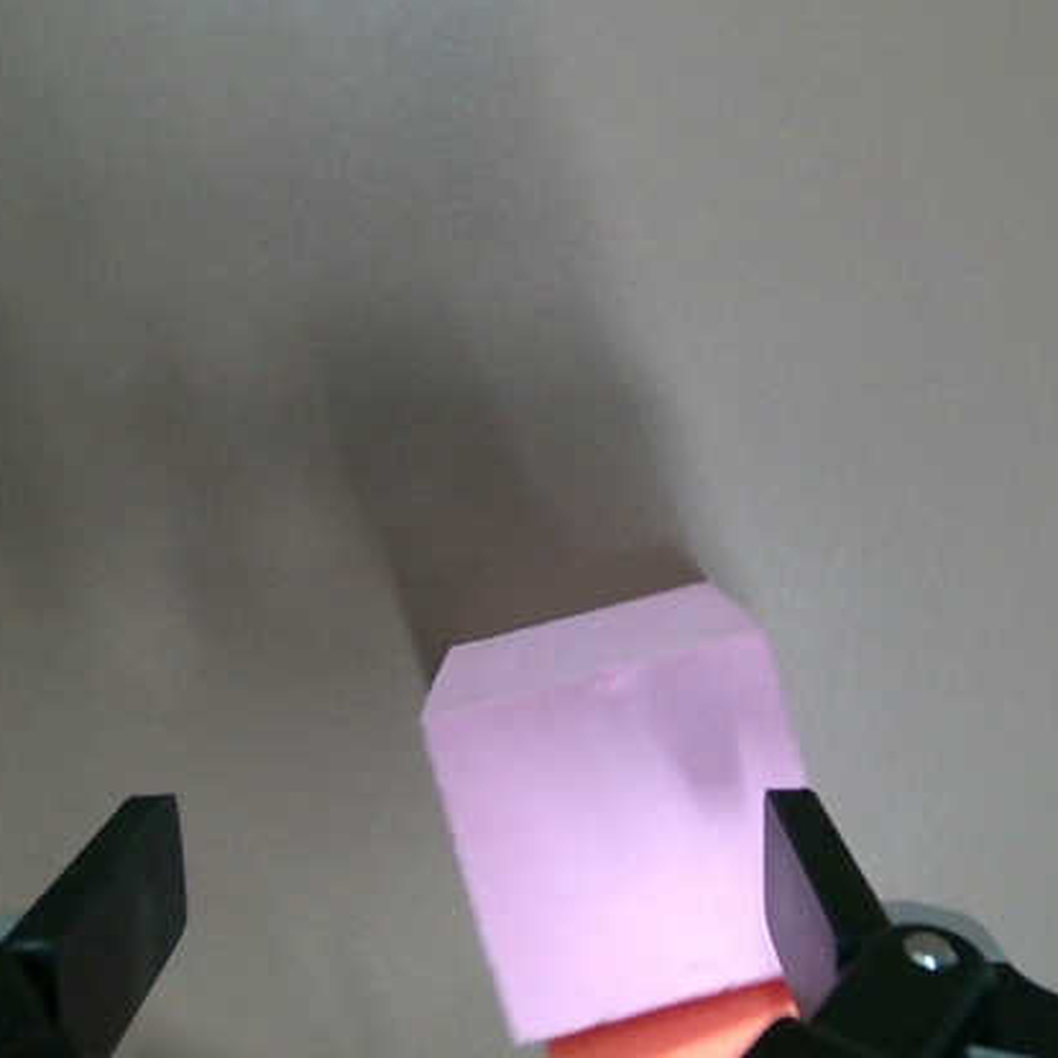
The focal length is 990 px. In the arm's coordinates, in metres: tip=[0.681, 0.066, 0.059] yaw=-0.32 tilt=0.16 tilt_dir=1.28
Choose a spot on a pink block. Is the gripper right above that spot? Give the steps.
Pink block: pixel (612, 744)
Going straight down, the gripper lands at: (477, 799)
Offset right in the image: about 0.023 m
Offset up in the image: about 0.010 m
Image right, in the arm's axes = (cos(yaw), sin(yaw)) = (cos(-0.32), sin(-0.32)) = (0.949, -0.315)
Image up, in the arm's axes = (-sin(yaw), cos(yaw)) = (0.315, 0.949)
Move = offset right * image right + offset up * image up = 0.023 * (0.949, -0.315) + 0.010 * (0.315, 0.949) = (0.025, 0.002) m
New position = tip + move = (0.681, 0.066) + (0.025, 0.002) = (0.706, 0.068) m
Distance to move = sqrt(0.025^2 + 0.002^2) = 0.025 m
Lined up (within 0.02 m)? 0.025 >= 0.02, so no
